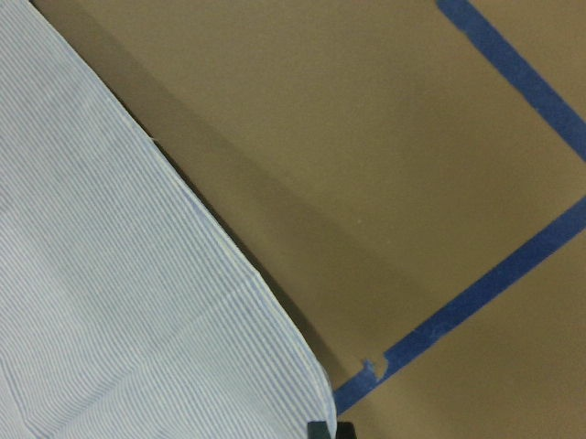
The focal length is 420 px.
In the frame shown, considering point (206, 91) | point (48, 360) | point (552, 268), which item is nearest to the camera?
point (552, 268)

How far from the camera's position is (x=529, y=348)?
0.577ft

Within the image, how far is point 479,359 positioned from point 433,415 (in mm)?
32

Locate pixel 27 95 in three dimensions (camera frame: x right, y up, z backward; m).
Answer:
(-0.136, 0.063, -0.216)

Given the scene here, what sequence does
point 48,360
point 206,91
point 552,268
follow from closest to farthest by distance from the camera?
point 552,268 → point 206,91 → point 48,360

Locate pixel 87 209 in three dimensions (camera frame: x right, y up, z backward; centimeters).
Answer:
(-10.4, 0.4, -21.2)

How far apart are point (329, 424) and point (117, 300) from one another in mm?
117

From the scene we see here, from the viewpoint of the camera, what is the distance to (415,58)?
0.581 feet

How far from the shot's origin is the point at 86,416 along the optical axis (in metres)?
0.22

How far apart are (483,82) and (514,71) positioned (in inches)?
0.47

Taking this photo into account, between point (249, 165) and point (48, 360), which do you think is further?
point (48, 360)

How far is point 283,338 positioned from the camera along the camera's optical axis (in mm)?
186

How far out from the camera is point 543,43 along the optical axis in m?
0.17

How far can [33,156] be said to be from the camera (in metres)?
0.22

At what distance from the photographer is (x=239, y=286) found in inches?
7.64

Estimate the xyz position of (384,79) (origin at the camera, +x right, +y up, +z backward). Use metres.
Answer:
(0.038, 0.059, -0.180)

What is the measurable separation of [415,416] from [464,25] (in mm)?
168

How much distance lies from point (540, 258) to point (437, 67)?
0.293 ft

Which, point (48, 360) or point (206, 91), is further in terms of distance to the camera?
point (48, 360)

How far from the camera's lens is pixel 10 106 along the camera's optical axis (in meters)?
0.22

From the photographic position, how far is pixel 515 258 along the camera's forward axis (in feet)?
0.57

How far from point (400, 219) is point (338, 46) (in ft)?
0.26
